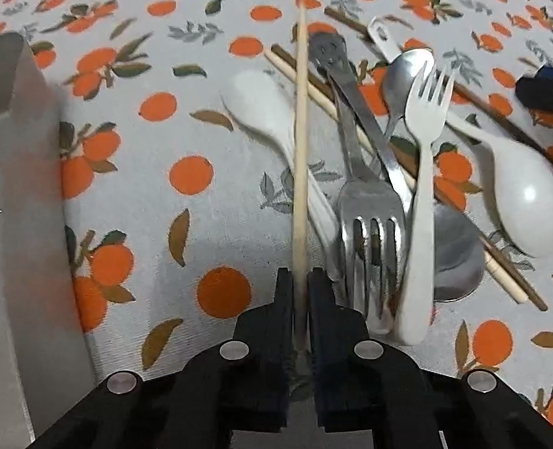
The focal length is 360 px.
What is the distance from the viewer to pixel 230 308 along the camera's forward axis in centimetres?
13.9

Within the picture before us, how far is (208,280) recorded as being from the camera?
0.471 ft

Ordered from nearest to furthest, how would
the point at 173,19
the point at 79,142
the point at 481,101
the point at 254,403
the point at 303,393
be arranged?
the point at 254,403, the point at 303,393, the point at 79,142, the point at 481,101, the point at 173,19

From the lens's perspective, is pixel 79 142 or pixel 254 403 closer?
pixel 254 403

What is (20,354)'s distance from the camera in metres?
0.08

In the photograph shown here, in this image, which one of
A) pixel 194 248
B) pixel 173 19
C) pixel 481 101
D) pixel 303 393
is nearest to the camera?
pixel 303 393

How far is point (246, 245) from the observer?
150 millimetres

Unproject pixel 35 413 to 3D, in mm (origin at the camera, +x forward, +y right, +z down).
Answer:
(72, -66, 53)

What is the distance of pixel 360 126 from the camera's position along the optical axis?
0.561ft

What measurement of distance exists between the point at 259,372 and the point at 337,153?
0.393ft

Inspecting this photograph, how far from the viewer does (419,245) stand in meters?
0.14

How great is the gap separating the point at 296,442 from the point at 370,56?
0.21 m

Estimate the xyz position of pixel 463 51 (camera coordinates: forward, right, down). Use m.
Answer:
(0.214, 0.134, -0.123)

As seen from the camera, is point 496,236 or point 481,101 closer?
point 496,236

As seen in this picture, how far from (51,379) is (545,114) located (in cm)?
30.2

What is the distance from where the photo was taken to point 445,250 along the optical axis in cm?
13.9

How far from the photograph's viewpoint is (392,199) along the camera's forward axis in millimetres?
140

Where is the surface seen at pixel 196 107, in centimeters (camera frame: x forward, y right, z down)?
(18.0, -4.3, -6.0)

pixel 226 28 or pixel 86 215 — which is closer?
pixel 86 215

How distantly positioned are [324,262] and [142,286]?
0.08m

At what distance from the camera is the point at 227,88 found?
0.599 ft

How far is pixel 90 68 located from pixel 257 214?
150 mm
